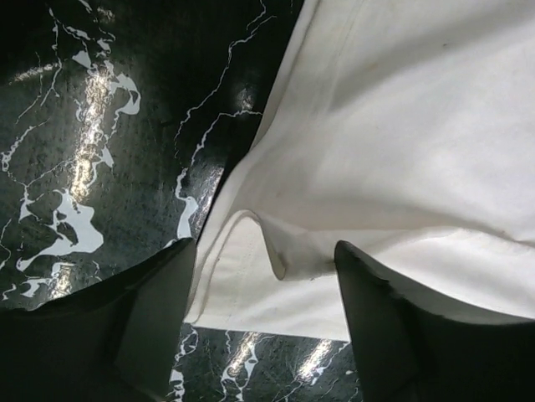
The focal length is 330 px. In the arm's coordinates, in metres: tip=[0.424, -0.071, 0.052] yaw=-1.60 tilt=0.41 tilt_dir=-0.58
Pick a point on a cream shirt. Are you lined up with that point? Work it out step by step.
Cream shirt: at (401, 151)
Where the gripper would land: (264, 246)
Offset right in the picture ≈ 0.086 m
Offset up in the picture ≈ 0.028 m
Picture right, in the arm's axes = (cos(yaw), sin(yaw)) = (cos(-1.60), sin(-1.60)) = (-0.029, -1.000)
Picture up, in the arm's axes = (-sin(yaw), cos(yaw)) = (1.000, -0.029)
Move = offset right × picture right + offset up × picture up = 0.086 × (-0.029, -1.000) + 0.028 × (1.000, -0.029) = (0.026, -0.087) m
Goal = tip + move = (0.424, -0.071) + (0.026, -0.087) = (0.450, -0.158) m
Length of the move = √(0.026² + (-0.087)²) = 0.091 m
Lined up (within 0.02 m)? 0.091 ≥ 0.02, so no
